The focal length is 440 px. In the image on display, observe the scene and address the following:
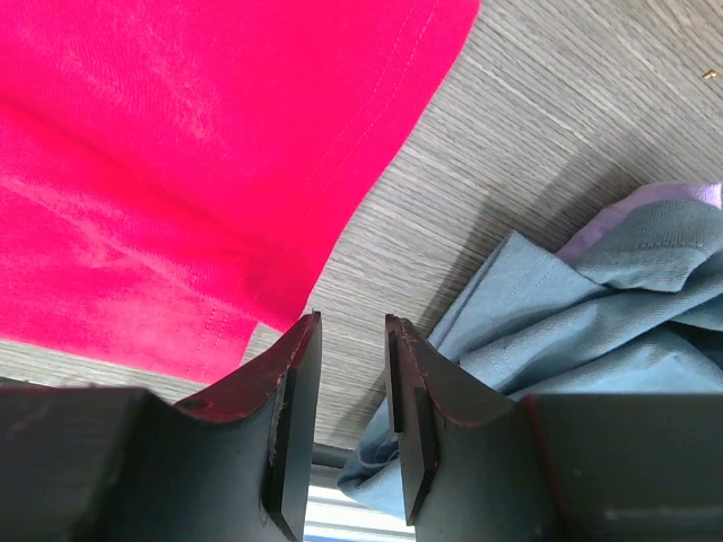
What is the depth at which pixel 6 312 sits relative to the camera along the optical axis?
170 millimetres

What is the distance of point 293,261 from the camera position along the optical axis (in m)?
0.16

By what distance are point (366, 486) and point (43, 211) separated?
0.20 m

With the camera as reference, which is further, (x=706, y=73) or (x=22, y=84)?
(x=706, y=73)

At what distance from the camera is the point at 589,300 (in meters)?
0.18

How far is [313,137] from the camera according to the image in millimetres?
157

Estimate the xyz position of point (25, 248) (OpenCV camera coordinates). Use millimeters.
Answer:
(-124, -8, 161)

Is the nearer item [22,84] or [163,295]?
[22,84]

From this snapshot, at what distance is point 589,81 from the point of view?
0.18 m

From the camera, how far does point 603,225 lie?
0.649 feet

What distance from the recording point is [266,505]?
0.228 ft

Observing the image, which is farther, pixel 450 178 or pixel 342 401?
pixel 342 401

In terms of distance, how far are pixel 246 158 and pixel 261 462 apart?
11.5cm

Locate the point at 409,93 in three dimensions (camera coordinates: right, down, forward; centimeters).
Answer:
(1.6, -6.2, 15.3)

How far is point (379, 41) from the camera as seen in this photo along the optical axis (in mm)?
147

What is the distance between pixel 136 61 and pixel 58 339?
12.0 cm

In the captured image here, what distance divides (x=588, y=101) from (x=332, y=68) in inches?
4.28

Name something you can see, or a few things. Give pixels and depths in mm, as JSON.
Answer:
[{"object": "slate grey-blue t-shirt", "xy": [610, 306], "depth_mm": 178}]
